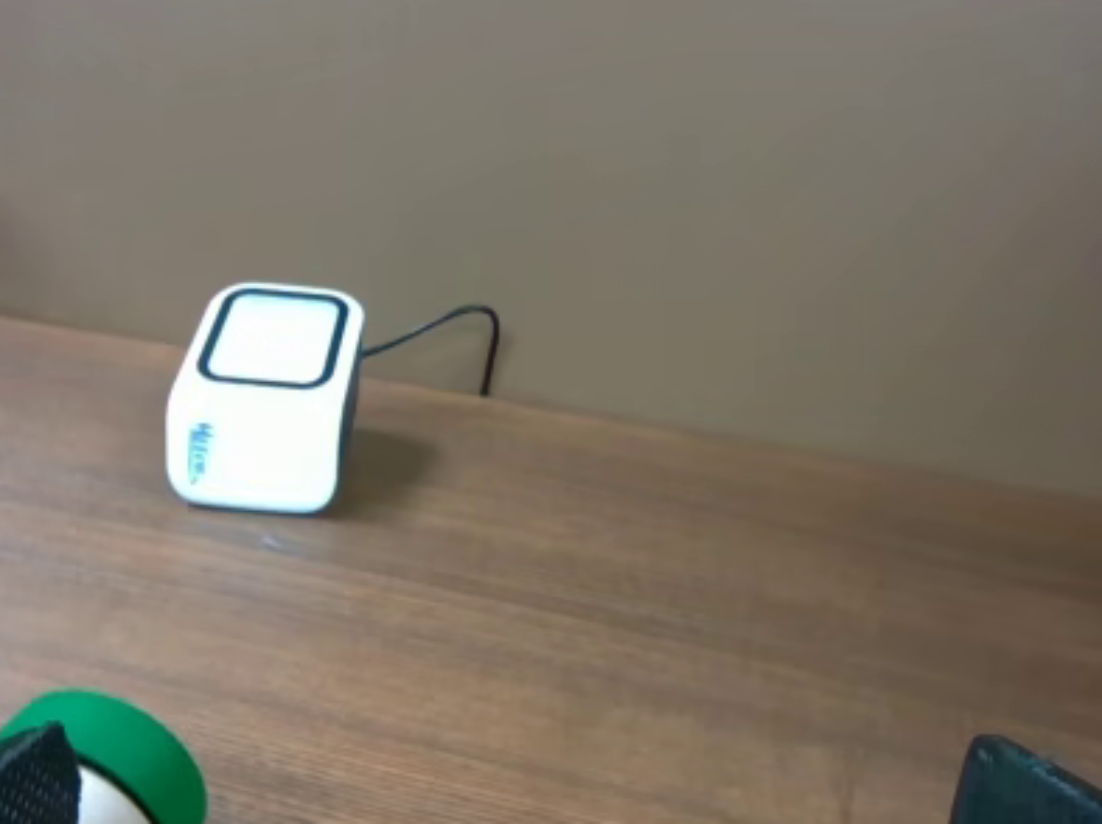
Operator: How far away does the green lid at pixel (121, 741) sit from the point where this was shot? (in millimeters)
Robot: 247
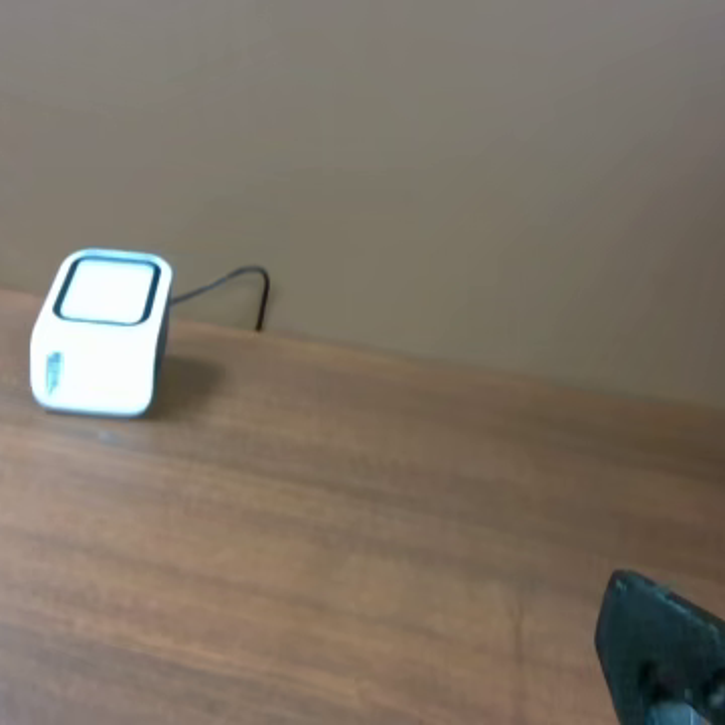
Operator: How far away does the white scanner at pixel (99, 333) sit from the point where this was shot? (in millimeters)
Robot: 467
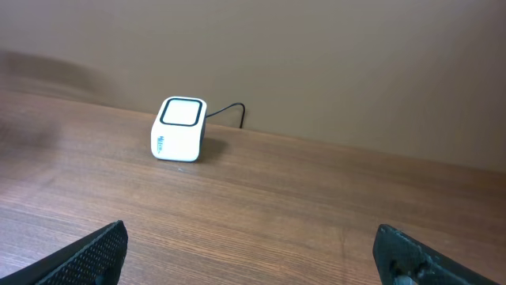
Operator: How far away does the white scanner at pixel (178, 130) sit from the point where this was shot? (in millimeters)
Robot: 465
